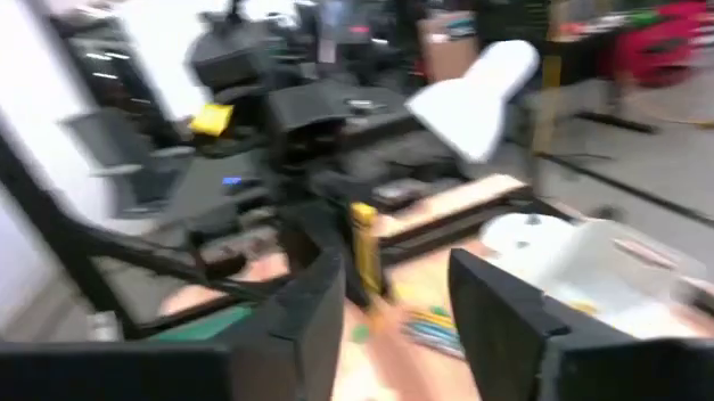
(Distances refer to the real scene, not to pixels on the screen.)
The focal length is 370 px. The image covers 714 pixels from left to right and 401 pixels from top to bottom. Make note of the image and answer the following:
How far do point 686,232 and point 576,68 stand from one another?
2404mm

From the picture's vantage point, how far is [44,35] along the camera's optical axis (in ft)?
9.341

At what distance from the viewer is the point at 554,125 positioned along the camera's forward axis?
3157mm

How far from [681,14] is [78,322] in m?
5.125

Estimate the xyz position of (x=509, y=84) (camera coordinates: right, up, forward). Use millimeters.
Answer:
(202, 153, 482)

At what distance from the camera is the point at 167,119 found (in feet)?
10.048

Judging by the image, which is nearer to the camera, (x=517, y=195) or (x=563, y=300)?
(x=563, y=300)

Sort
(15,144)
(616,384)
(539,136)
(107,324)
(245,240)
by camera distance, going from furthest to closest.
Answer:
(539,136), (107,324), (15,144), (245,240), (616,384)

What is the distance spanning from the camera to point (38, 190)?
475mm

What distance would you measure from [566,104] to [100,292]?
3.845m

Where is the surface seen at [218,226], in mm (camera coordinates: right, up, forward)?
(-102, -19, 272)

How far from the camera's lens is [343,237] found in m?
0.249

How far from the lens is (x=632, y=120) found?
279.4 centimetres

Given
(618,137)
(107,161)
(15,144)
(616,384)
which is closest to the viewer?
(616,384)

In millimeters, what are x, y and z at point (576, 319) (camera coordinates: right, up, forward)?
(39, -21, 63)

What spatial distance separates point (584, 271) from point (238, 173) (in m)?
0.947

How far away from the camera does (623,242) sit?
1.494 ft

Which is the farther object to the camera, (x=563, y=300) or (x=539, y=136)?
(x=539, y=136)

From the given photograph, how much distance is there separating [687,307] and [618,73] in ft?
10.067

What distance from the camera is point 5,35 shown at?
260.6 cm

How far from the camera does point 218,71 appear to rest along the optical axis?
26.0cm

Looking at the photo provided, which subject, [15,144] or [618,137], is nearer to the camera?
[15,144]
